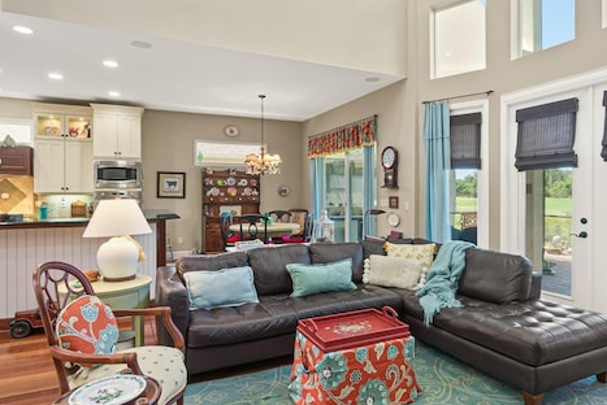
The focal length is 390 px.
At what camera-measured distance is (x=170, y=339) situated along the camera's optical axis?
8.89ft

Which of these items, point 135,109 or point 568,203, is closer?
point 568,203

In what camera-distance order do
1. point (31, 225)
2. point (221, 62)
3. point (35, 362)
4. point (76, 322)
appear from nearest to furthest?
point (76, 322) → point (35, 362) → point (31, 225) → point (221, 62)

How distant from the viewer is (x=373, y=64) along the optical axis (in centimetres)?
511

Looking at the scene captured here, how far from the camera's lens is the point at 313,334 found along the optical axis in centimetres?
236

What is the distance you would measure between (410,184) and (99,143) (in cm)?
529

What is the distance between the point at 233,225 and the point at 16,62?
146 inches

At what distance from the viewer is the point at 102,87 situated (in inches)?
239

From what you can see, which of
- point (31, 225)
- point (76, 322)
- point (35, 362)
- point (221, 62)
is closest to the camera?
point (76, 322)

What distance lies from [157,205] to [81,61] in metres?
3.37

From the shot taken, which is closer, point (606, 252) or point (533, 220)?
point (606, 252)

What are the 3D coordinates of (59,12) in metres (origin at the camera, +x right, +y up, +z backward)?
(-2.31, 1.81, -3.76)

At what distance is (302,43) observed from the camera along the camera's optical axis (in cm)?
472

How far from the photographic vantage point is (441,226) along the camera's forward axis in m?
5.03

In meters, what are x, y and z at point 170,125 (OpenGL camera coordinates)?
(-2.62, 1.54, -7.79)

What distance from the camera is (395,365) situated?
230cm

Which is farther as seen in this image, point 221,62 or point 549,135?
point 221,62

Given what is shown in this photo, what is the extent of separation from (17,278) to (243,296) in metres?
2.35

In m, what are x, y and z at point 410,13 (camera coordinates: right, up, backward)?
(1.49, 2.63, -5.28)

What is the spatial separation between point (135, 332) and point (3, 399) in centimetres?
84

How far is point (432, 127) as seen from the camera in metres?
5.06

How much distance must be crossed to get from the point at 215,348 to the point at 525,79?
411 centimetres

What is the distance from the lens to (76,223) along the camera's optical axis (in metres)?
3.79
